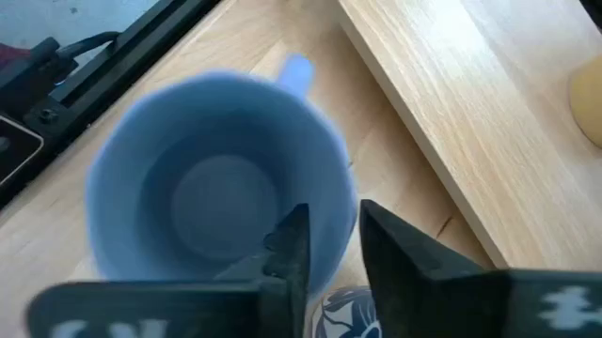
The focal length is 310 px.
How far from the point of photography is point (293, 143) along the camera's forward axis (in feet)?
0.46

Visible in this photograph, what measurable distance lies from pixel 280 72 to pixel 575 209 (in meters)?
0.23

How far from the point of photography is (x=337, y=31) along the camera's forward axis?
0.24m

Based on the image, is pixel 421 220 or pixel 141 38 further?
pixel 421 220

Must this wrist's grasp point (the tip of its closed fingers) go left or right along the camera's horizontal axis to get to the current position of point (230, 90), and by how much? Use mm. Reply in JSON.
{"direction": "left", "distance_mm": 37}

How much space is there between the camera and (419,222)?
0.741 ft

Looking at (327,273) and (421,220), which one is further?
(421,220)

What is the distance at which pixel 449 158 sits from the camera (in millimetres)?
194

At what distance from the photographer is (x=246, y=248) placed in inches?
7.29

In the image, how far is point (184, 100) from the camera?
0.366 feet

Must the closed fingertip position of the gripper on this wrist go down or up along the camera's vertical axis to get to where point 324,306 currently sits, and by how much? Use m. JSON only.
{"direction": "down", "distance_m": 0.071}

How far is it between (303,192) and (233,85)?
0.212 ft

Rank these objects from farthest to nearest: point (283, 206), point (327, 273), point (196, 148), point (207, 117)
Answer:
point (283, 206) > point (196, 148) > point (207, 117) > point (327, 273)

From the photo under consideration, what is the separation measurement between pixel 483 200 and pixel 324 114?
0.12 meters

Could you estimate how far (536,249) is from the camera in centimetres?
19.8

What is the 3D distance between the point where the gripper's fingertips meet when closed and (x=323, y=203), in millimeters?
24

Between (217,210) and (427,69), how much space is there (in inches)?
6.44

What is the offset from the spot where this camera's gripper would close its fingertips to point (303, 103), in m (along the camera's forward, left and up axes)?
(0.004, 0.009, 0.042)

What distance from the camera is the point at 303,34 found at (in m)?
0.23

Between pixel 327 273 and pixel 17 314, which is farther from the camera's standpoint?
pixel 17 314

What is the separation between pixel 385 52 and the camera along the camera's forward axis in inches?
7.70

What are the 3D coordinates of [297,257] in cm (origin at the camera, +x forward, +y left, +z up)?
(7.2, 0.1, -2.1)

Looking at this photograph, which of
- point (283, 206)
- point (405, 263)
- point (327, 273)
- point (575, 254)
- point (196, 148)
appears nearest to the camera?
point (405, 263)

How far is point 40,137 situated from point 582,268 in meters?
0.34

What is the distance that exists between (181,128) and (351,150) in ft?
0.42

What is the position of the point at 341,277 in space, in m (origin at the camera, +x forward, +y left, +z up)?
(0.204, -0.028, -0.074)

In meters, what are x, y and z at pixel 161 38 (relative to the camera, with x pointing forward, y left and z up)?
(0.202, 0.093, 0.087)
